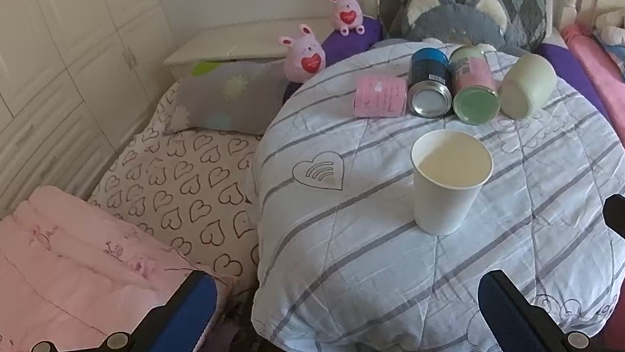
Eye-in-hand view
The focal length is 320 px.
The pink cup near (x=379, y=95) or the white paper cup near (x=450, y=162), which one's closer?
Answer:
The white paper cup.
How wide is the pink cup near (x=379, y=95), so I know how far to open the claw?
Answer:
6.7 centimetres wide.
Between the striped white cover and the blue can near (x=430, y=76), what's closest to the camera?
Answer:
Should be the striped white cover.
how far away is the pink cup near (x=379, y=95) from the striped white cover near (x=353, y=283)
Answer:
Somewhere around 24.1 centimetres.
